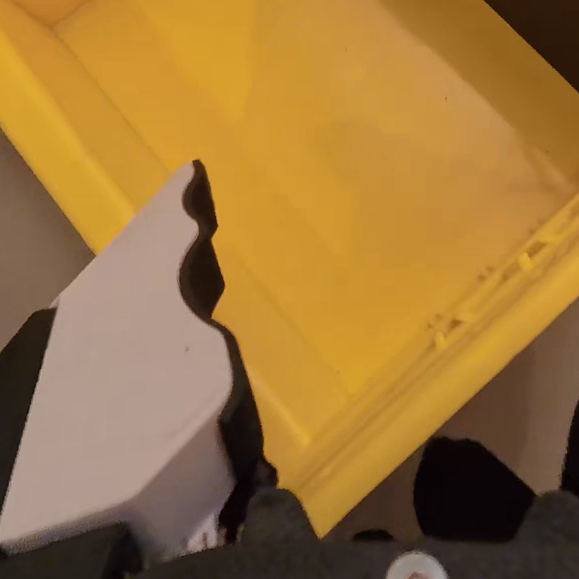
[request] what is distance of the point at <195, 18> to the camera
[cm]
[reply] roughly 20.8cm
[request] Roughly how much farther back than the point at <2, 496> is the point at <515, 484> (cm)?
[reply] roughly 9.5cm
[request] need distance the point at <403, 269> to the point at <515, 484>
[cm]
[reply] roughly 7.6cm
